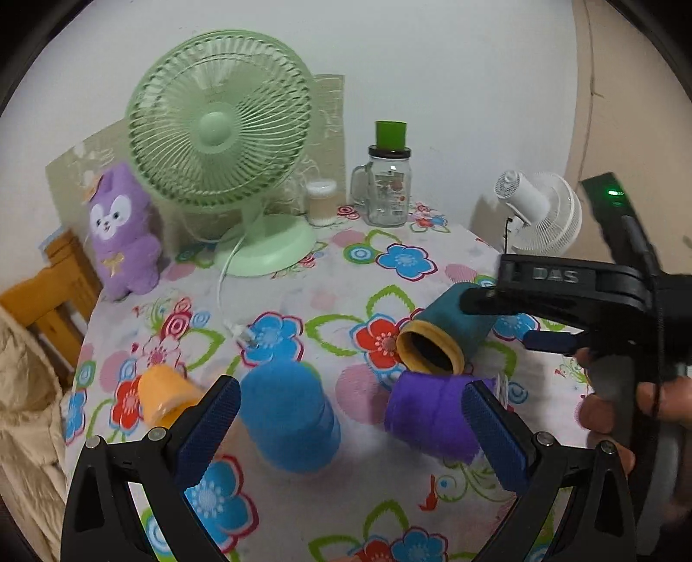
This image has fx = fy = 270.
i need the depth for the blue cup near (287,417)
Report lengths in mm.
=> ~135 mm
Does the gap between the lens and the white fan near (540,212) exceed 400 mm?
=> yes
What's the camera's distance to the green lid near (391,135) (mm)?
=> ~363 mm
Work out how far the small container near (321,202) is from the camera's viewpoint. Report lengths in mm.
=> ~444 mm
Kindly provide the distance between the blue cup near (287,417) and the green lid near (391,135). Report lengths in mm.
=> ~413 mm
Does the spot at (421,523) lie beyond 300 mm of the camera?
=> no
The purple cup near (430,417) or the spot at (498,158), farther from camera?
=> the spot at (498,158)
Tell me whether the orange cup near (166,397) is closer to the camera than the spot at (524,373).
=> yes
